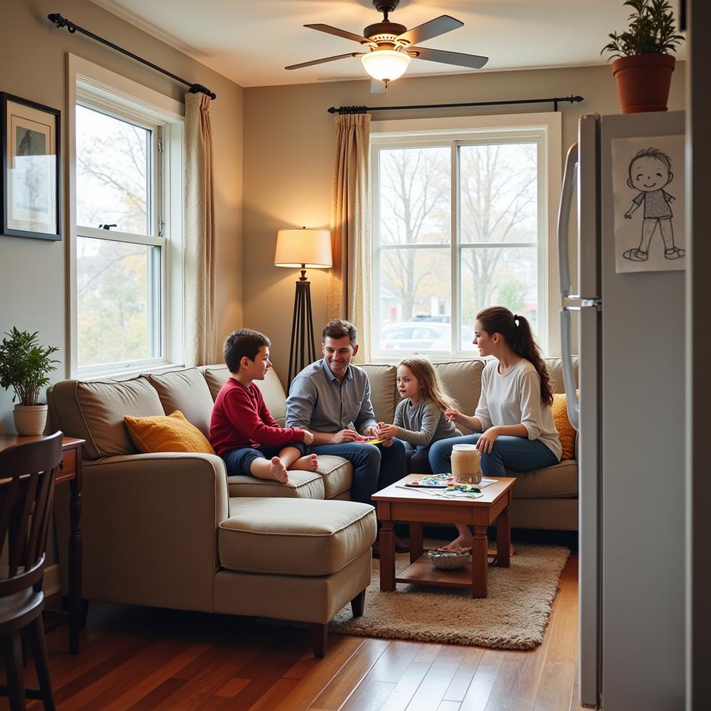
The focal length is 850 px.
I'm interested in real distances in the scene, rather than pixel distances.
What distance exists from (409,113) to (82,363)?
2704 millimetres

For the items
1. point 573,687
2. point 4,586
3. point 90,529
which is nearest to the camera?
point 4,586

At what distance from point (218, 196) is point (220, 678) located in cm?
338

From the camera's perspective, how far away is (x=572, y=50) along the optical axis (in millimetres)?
4926

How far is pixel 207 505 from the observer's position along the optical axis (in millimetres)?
3082

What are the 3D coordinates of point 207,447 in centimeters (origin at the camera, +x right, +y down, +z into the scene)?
(-65, 40, 372)

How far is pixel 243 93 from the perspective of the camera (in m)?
5.76

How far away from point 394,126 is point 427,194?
487 millimetres

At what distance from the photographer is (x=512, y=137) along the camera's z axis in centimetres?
544

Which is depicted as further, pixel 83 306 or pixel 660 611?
pixel 83 306

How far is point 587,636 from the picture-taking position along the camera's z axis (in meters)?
2.47

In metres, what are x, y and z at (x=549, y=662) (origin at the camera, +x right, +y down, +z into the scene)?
(0.67, 1.05, 2.91)

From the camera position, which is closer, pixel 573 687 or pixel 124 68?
pixel 573 687

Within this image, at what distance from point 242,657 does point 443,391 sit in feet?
7.17

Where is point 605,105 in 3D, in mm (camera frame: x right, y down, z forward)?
(1538, -1539, 5218)

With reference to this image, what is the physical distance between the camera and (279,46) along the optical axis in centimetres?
483

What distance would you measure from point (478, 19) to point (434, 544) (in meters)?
2.75

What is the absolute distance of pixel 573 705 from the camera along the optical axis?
2580mm

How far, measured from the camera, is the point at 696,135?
62.0 inches

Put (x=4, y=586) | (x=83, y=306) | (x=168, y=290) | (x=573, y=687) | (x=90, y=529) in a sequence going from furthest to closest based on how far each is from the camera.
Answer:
(x=168, y=290)
(x=83, y=306)
(x=90, y=529)
(x=573, y=687)
(x=4, y=586)

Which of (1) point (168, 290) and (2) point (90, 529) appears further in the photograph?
(1) point (168, 290)

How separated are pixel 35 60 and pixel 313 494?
7.32 feet

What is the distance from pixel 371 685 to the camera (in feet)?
8.93
